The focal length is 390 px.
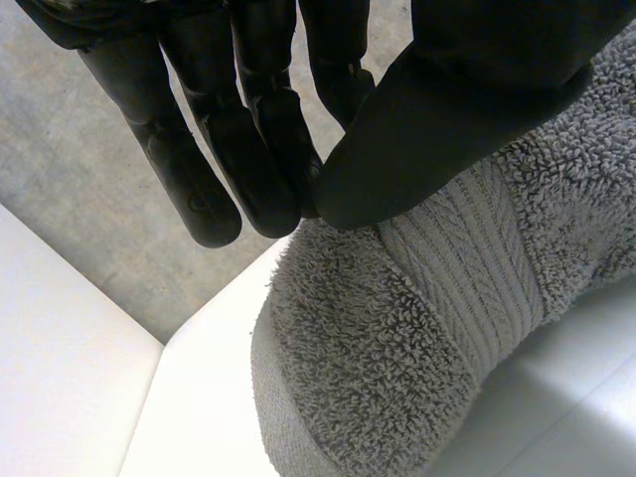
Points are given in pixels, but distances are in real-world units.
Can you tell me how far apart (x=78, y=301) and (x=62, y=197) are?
162 millimetres

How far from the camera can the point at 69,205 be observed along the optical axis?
58.5 cm

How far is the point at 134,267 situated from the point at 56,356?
206 millimetres

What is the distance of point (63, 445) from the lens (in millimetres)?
366

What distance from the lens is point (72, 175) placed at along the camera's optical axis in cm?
57.8

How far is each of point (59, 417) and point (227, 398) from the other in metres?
0.178

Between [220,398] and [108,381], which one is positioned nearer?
[220,398]

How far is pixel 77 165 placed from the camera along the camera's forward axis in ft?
1.890

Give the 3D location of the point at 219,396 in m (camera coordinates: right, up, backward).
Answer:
(-0.095, -0.147, -0.371)

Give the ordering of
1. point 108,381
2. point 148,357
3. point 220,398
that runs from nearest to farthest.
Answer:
point 220,398, point 108,381, point 148,357

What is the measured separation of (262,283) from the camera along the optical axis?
54.4 cm

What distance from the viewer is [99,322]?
55.1 centimetres

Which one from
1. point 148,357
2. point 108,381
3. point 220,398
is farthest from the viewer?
point 148,357

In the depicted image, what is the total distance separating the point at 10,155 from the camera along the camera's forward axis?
0.556 meters

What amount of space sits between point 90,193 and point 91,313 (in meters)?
0.181

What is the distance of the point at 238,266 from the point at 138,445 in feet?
1.020

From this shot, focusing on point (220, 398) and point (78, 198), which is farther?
point (78, 198)

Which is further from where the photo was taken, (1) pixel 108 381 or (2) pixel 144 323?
(2) pixel 144 323

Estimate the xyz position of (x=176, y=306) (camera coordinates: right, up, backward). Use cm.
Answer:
(-23.9, -10.9, -65.3)

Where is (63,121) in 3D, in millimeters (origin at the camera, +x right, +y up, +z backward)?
(-371, 174, -560)

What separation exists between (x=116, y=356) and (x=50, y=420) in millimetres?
153

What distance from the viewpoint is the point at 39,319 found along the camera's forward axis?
460 mm

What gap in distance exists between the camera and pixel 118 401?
46.5 cm
